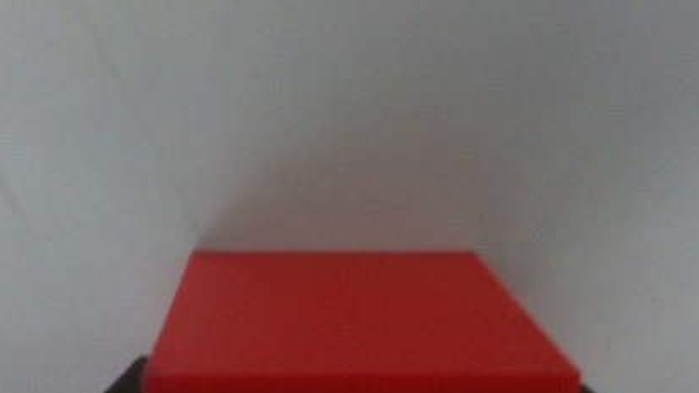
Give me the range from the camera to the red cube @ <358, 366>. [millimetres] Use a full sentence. Measured from the camera, the red cube @ <358, 366> is 95 millimetres away.
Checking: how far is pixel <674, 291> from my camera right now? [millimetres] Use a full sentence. The image puts pixel <674, 291> at a depth of 147 millimetres.
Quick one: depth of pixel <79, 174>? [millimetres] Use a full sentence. Seen from the camera, pixel <79, 174> lies at a depth of 129 millimetres.
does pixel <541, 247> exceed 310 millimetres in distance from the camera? no
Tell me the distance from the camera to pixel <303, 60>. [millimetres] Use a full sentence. The range from the camera to pixel <303, 60> is 129 millimetres.
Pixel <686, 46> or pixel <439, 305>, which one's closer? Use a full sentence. Checking pixel <439, 305> against pixel <686, 46>, the one with less depth is pixel <439, 305>.
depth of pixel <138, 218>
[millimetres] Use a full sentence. The scene depth at pixel <138, 218> is 132 millimetres.
